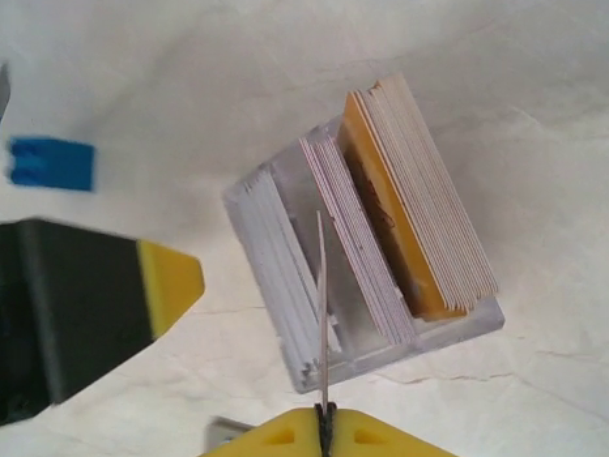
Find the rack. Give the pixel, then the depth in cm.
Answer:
(363, 239), 19.5 cm

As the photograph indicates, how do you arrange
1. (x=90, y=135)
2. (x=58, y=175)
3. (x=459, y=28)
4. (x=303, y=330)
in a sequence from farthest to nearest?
(x=90, y=135) > (x=58, y=175) > (x=459, y=28) > (x=303, y=330)

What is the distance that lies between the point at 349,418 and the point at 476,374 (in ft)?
0.587

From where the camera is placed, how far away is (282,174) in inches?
8.86

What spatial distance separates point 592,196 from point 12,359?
0.234 meters

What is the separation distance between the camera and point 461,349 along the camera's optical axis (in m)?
0.244

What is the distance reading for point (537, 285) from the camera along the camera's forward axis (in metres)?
0.231

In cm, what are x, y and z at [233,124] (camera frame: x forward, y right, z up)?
(30.3, -4.1, 6.0)

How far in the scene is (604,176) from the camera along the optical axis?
22.1 centimetres

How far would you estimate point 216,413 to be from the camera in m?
0.304

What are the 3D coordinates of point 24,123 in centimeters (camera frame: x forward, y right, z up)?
(38.1, -20.5, 7.7)

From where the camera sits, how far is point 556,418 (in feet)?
0.741

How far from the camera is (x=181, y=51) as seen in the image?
32.1 cm

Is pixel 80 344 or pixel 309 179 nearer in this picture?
pixel 80 344

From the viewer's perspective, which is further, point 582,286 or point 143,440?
point 143,440

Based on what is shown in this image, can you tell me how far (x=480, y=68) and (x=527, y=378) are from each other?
0.483 ft

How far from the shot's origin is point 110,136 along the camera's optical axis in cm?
34.5

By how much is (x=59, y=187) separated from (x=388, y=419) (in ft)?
0.798
